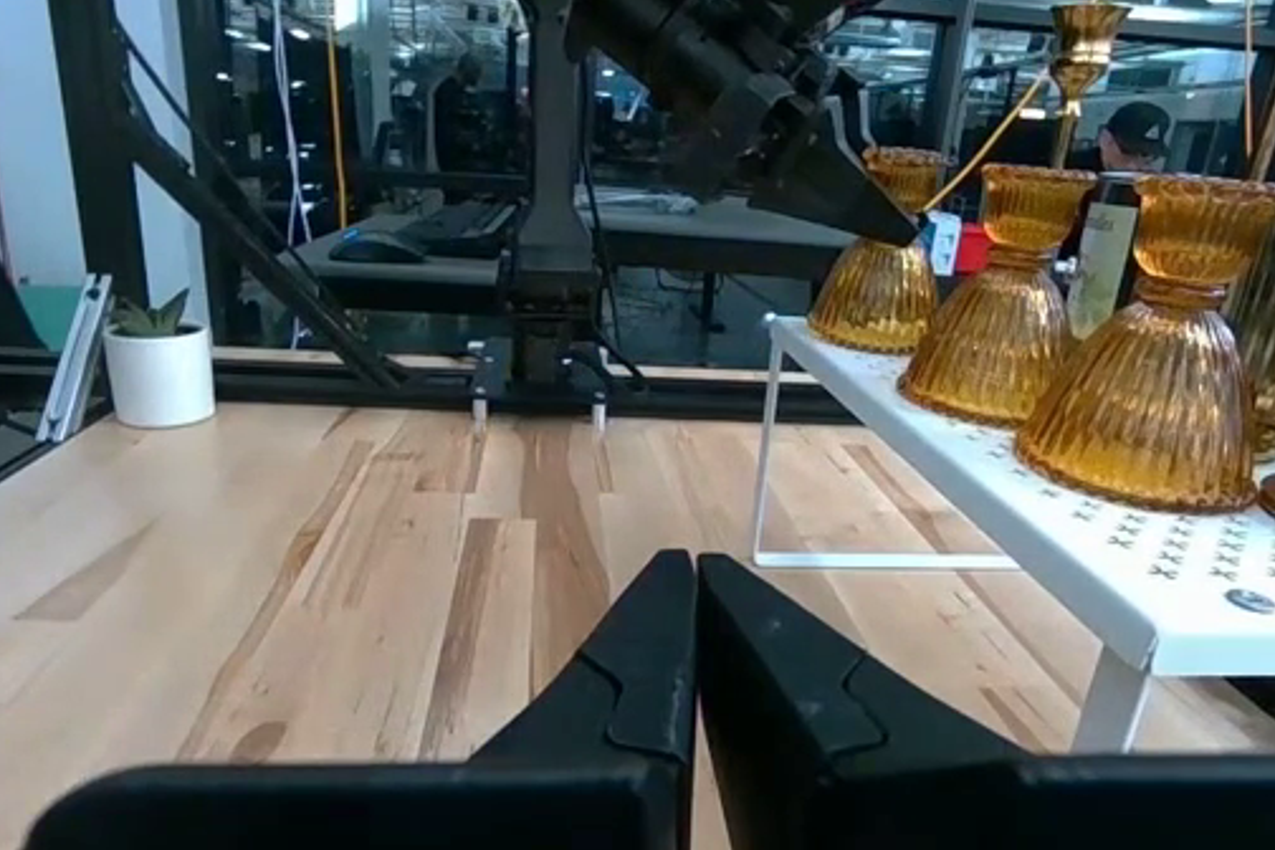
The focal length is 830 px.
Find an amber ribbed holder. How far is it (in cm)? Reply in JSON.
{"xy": [1137, 431], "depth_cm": 23.4}
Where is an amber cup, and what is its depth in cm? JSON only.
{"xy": [879, 292], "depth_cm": 39.1}
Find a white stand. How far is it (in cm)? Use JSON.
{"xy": [929, 562], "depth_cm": 52.4}
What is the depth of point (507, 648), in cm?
40.7
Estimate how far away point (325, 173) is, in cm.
335.3
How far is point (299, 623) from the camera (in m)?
0.417
